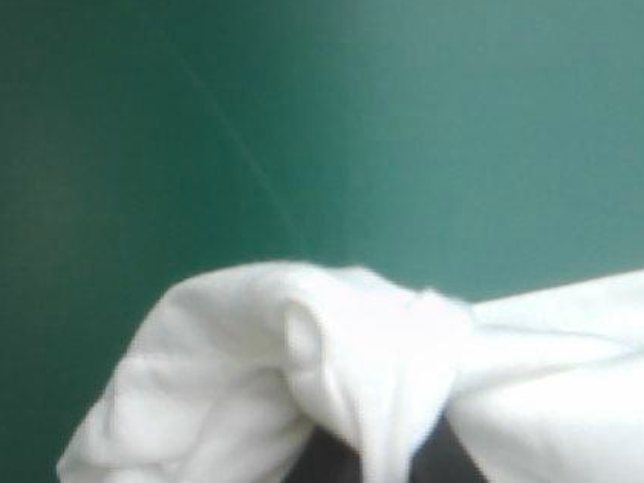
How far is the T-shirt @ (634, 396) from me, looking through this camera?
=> The T-shirt @ (634, 396) sits about 161 mm away.
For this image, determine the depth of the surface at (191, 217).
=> 209 mm from the camera.
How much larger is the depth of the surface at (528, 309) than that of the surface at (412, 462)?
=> Close to 94 mm.
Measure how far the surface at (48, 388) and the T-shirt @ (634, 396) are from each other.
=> ~139 mm
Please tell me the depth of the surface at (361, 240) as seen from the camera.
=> That's 201 mm.
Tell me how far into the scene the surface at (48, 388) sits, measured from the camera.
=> Around 193 mm.
